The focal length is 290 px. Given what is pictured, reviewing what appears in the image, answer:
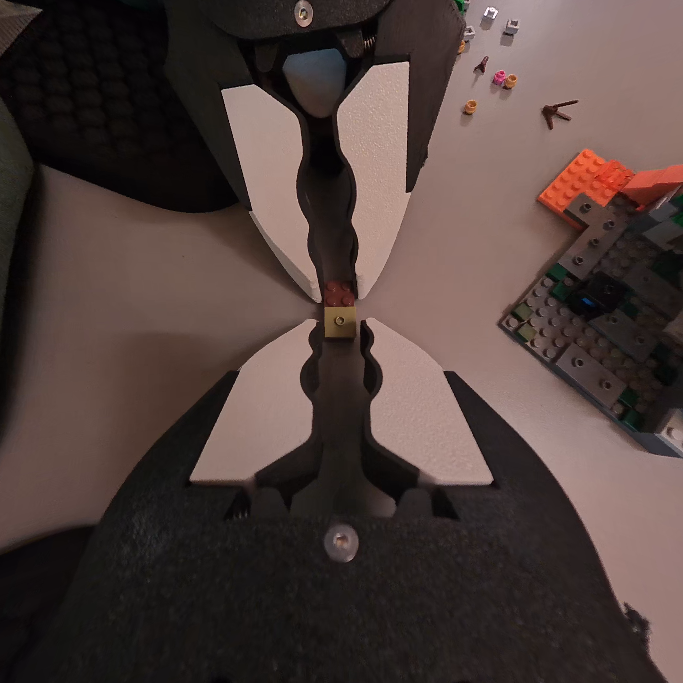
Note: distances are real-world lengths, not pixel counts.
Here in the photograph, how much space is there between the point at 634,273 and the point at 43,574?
0.316 m

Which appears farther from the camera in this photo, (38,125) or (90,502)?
(38,125)

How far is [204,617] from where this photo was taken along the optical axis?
1.64 inches

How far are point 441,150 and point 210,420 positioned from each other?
206mm

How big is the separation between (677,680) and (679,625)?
0.021m

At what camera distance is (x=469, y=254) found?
16.9 cm

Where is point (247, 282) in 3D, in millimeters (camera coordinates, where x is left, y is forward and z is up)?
(54, 165, 34)

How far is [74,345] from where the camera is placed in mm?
157

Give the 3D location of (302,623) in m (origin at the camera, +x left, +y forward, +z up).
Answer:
(0.006, 0.041, -0.040)

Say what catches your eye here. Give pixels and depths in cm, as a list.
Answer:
- dark cushion [96,103]: 16.8 cm
- olive plate [339,322]: 14.5 cm
- lego build [606,321]: 15.3 cm

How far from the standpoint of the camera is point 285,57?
0.104m

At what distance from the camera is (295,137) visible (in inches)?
4.30

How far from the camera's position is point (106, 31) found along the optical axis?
18.1 centimetres

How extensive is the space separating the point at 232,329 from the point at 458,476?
5.27 inches

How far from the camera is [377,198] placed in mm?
120

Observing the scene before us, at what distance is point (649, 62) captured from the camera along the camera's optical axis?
7.87 inches

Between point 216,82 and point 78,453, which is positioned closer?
point 216,82

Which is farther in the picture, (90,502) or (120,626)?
(90,502)
